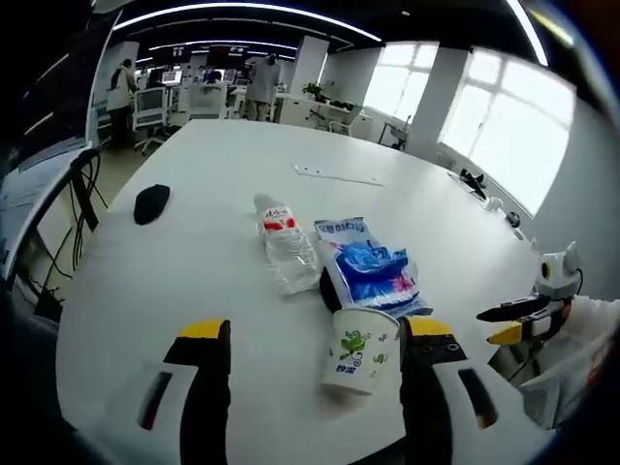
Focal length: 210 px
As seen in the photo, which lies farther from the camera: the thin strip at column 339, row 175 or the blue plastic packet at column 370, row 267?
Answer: thin strip
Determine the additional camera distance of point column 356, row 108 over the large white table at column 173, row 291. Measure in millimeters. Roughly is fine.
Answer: 2575
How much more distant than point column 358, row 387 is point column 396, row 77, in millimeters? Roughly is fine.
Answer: 2837
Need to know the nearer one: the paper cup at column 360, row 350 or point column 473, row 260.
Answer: paper cup at column 360, row 350
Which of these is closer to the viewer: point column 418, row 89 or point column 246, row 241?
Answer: point column 246, row 241
